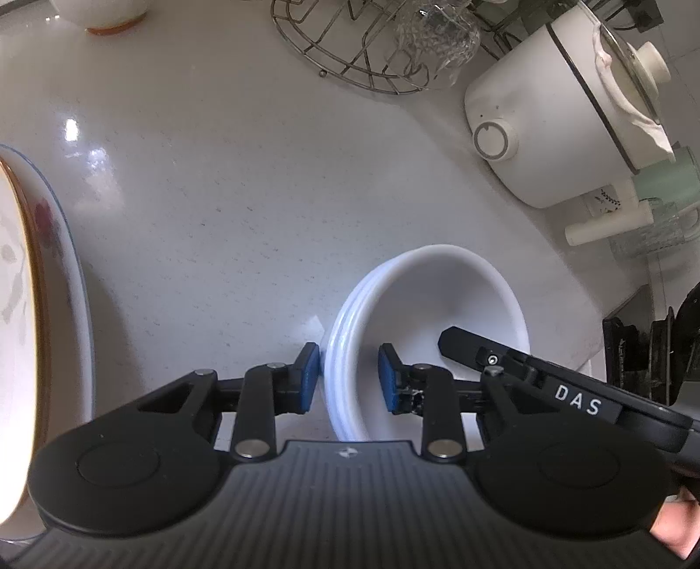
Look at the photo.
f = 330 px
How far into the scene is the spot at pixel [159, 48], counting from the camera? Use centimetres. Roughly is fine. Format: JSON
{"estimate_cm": 17}
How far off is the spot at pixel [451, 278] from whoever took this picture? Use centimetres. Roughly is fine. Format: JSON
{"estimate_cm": 17}
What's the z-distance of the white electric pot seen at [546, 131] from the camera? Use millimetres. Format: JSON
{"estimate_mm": 225}
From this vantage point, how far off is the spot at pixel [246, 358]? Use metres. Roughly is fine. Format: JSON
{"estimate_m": 0.16}
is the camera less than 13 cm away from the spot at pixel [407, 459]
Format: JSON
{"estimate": true}
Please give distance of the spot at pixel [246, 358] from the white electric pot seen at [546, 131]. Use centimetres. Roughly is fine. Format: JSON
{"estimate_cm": 28}
